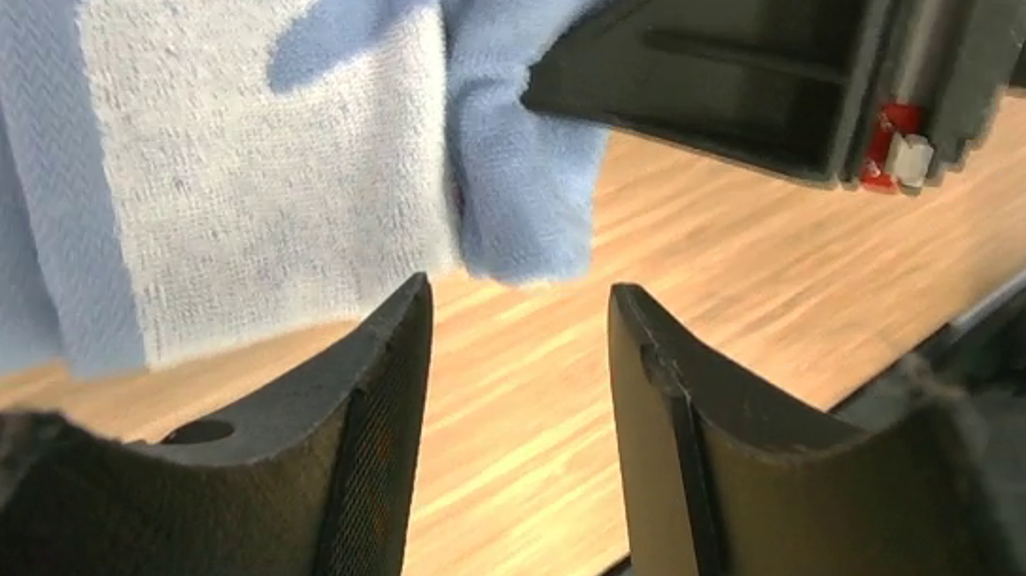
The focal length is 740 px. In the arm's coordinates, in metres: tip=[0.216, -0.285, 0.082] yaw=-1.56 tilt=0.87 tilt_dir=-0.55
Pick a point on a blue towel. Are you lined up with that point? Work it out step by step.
Blue towel: pixel (278, 33)
Spot straight below the gripper: (416, 244)
Offset right in the image ≈ -0.031 m
Offset up in the image ≈ 0.053 m
Image right, in the arm's axes = (cos(yaw), sin(yaw)) = (cos(-1.56), sin(-1.56)) = (0.011, -1.000)
Image up, in the arm's axes = (-sin(yaw), cos(yaw)) = (1.000, 0.011)
Move = offset right × image right + offset up × image up = -0.031 × (0.011, -1.000) + 0.053 × (1.000, 0.011) = (0.053, 0.032) m
New position = tip + move = (0.216, -0.285) + (0.053, 0.032) = (0.269, -0.253) m
Distance to move = √(0.053² + 0.032²) = 0.062 m
Lined up (within 0.02 m)? 0.062 ≥ 0.02, so no
